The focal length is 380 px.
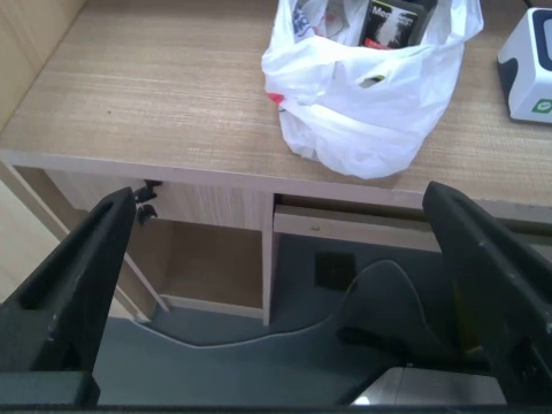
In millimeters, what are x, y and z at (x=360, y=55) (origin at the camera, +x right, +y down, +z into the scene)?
(57, -104, 263)

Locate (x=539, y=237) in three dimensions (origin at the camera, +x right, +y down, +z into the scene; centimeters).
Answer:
(28.5, 3.3, 43.1)

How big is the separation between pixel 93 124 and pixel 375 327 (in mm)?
801

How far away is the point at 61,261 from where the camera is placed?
0.288 ft

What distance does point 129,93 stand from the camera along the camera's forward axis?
1.342 ft

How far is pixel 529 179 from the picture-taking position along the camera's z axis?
37.9 cm

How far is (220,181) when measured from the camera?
1.214 feet

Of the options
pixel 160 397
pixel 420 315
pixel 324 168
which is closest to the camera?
pixel 324 168

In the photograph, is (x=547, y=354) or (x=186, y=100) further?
(x=186, y=100)

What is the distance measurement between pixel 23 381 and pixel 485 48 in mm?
565

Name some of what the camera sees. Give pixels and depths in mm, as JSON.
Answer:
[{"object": "shopping bag", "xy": [369, 79], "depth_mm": 277}]

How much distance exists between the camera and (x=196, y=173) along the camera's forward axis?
36.3 cm

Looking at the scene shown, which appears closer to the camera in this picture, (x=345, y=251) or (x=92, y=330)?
(x=92, y=330)

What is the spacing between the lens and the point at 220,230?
934mm

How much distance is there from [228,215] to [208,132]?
0.11m

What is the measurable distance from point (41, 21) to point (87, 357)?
0.49 m

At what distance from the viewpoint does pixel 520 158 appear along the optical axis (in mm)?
393

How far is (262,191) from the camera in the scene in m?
0.40
